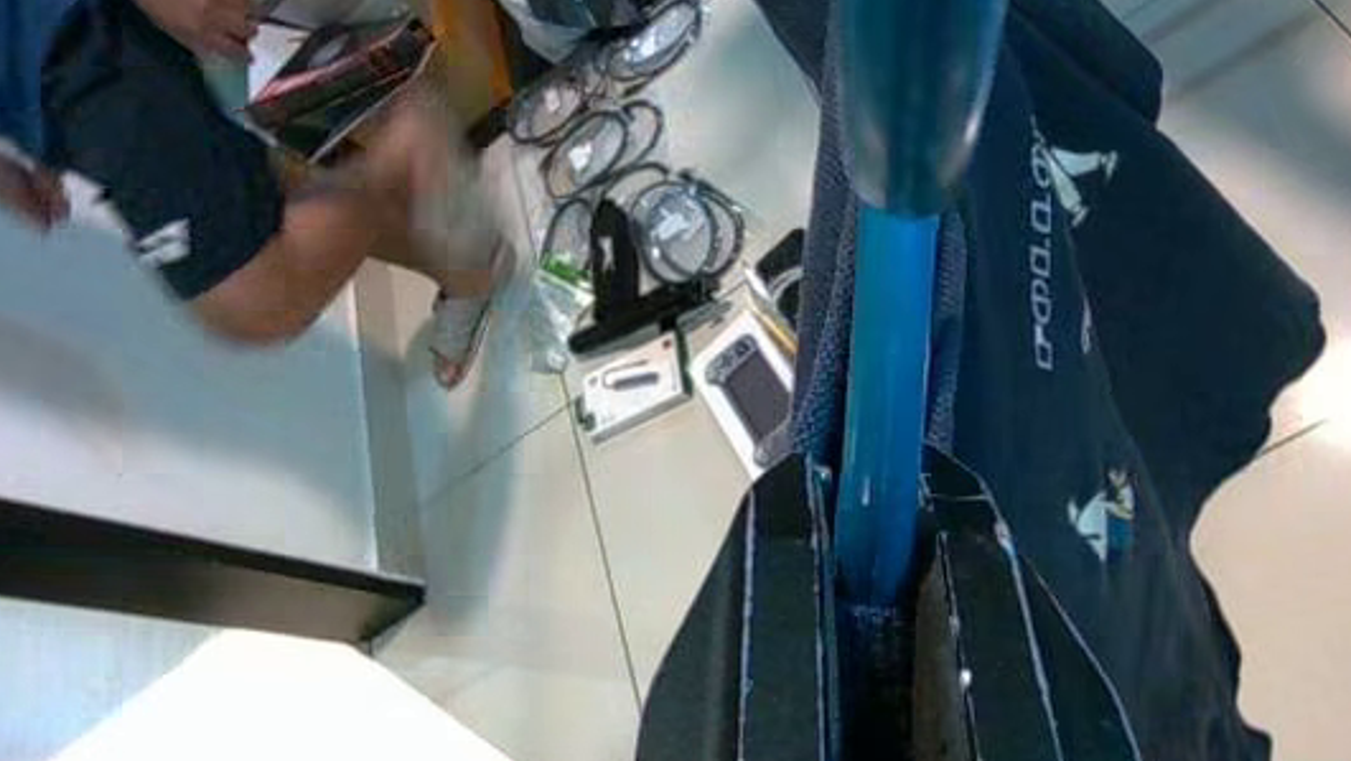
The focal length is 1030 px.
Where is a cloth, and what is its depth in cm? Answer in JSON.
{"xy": [138, 123], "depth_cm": 95.8}
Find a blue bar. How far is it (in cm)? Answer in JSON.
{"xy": [879, 505], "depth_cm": 8.5}
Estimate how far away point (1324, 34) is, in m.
1.03
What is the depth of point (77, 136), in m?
0.95
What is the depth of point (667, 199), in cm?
133.1
